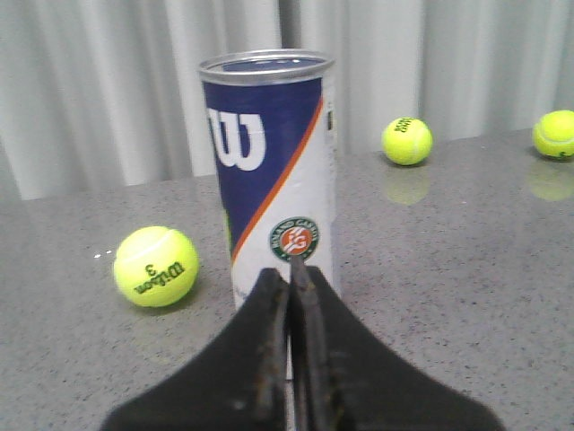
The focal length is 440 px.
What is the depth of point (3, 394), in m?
0.306
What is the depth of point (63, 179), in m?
0.623
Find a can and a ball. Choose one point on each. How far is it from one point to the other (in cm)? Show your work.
Can: pixel (269, 171), depth ≈ 22.6 cm
Ball: pixel (156, 266), depth ≈ 34.7 cm
Difference across the image ≈ 11.6 cm
Depth difference = 34.7 − 22.6 = 12.1 cm
Total distance = √(difference across the image² + depth difference²) = √(11.6² + 12.1²) = 16.8 cm
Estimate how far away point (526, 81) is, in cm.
74.1
